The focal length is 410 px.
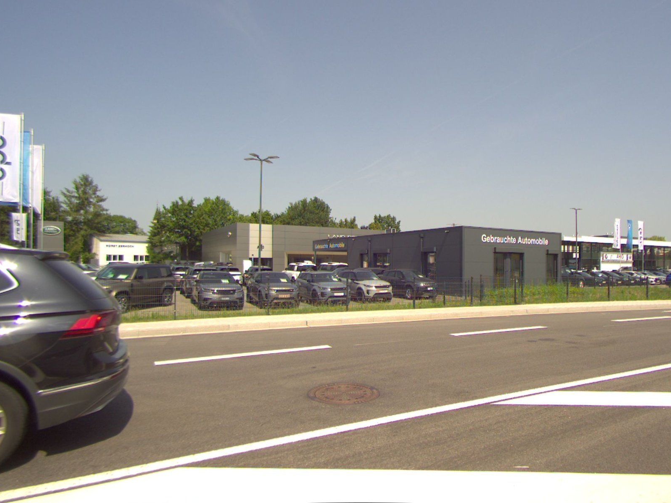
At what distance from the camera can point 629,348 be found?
695 centimetres

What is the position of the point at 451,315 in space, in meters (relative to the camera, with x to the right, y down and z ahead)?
(3.55, 1.87, 12.31)

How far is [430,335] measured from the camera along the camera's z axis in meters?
8.50

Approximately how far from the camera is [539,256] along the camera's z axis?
27.7 m

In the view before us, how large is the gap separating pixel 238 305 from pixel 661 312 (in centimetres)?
1506

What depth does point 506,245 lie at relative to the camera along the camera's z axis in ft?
85.6

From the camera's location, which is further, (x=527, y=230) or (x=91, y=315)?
(x=527, y=230)

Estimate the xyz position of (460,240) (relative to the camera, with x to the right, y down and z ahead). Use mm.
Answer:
(7584, -631, 24503)

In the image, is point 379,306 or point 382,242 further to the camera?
point 382,242

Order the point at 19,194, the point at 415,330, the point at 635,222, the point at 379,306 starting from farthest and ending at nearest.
1. the point at 635,222
2. the point at 19,194
3. the point at 379,306
4. the point at 415,330

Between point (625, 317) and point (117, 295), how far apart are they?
1321 cm

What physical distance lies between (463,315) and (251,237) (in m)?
41.7

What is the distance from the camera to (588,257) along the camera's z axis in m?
67.8

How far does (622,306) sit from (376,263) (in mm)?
20327

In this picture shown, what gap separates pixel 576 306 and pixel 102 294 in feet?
52.5

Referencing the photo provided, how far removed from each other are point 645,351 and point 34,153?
28575mm

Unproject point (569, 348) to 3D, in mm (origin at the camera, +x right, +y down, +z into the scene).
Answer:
(4153, 1653, 7036)

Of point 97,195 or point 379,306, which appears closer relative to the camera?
point 379,306

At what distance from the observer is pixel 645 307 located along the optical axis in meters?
14.7

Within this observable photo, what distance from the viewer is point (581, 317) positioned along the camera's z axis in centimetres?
1145

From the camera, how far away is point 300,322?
36.1ft

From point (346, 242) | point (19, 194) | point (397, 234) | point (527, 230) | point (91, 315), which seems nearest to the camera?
point (91, 315)

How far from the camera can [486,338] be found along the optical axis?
804 cm
